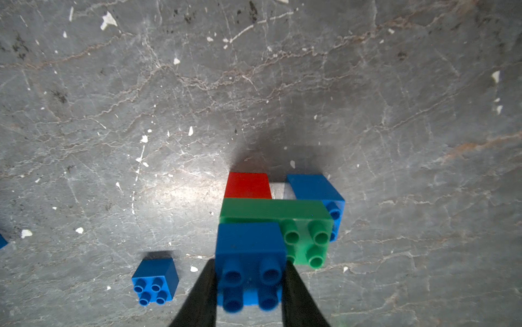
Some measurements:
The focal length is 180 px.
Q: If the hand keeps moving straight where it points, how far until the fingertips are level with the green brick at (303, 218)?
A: 0.015 metres more.
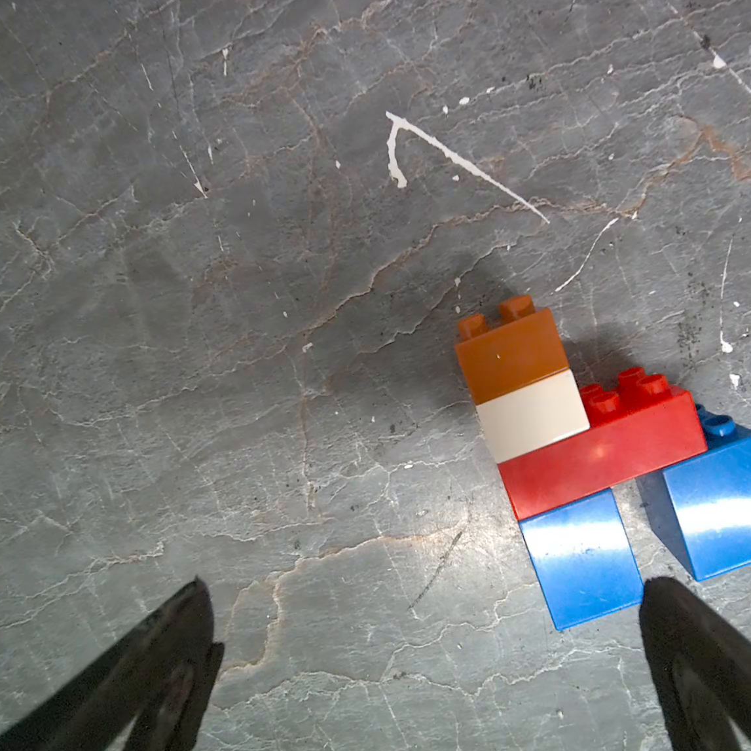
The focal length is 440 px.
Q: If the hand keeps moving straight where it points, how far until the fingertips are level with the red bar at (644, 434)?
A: 0.051 metres more.
